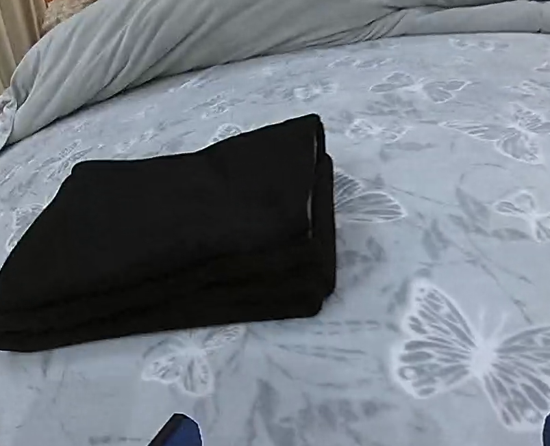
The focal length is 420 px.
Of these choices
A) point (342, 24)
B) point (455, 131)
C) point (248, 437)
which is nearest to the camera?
point (248, 437)

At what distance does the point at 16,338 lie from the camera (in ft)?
0.975

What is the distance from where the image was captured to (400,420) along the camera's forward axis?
7.48 inches

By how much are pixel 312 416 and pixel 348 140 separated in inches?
12.82

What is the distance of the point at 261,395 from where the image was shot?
22.3cm

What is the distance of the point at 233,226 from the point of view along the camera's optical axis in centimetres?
26.2

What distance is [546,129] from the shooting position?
0.410 m

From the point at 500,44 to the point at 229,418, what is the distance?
90.2cm

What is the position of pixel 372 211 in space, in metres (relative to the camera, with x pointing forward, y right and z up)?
(0.339, 0.080, 0.010)

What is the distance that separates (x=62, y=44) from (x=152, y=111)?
1.315 feet

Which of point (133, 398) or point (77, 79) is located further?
point (77, 79)

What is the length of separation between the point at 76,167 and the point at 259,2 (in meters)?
0.574

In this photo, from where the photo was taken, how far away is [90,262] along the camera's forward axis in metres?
0.287

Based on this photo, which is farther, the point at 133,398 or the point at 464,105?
the point at 464,105

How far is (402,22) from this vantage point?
86.5cm

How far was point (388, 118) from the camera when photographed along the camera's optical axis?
491 millimetres

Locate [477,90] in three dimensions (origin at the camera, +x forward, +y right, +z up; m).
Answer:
(0.536, 0.276, 0.201)

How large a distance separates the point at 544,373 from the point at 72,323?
320mm

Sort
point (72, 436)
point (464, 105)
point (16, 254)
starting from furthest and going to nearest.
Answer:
point (464, 105) > point (16, 254) > point (72, 436)

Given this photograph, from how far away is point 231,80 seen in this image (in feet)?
2.600

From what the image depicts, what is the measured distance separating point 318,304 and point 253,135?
17.2cm

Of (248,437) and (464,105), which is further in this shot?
(464,105)

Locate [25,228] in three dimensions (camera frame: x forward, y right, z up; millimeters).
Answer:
(503, -344, 8)
